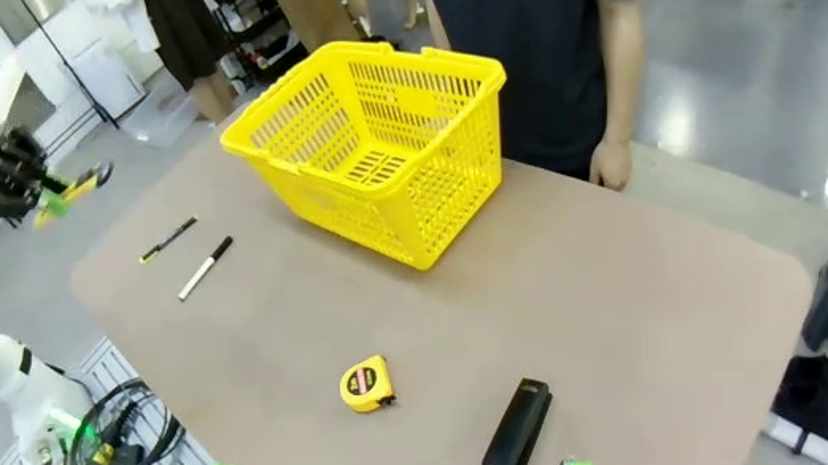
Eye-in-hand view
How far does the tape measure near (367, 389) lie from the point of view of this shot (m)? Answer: The depth is 0.657 m.
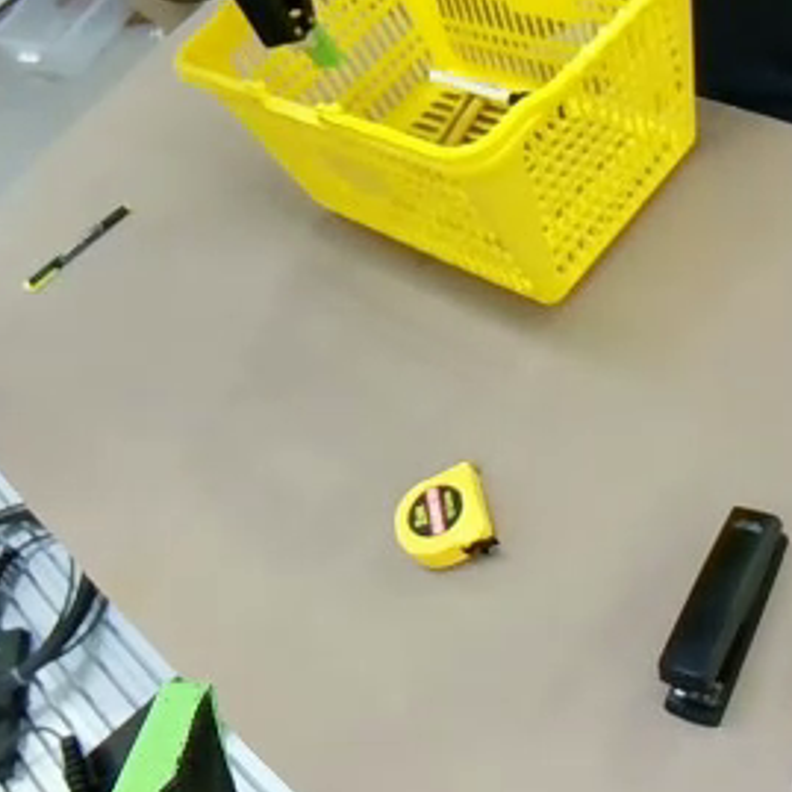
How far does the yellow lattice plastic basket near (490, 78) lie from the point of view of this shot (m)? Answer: The depth is 0.935 m.
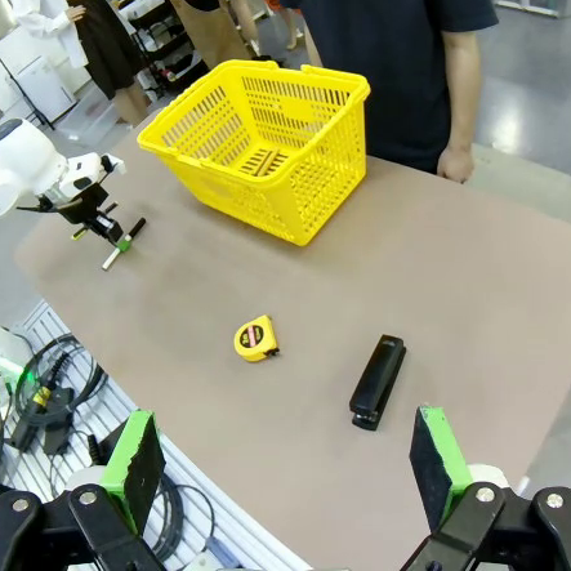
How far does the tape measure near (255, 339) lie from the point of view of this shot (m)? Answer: The depth is 0.661 m.
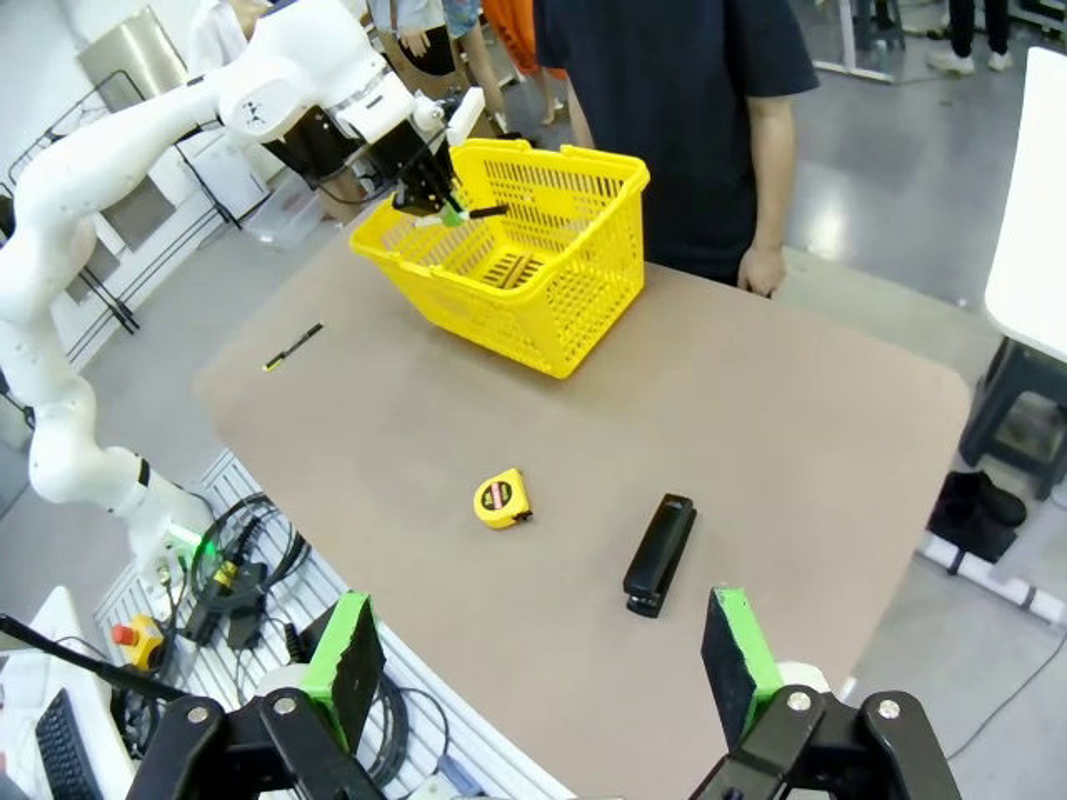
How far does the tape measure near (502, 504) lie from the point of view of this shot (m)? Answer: The depth is 0.659 m.
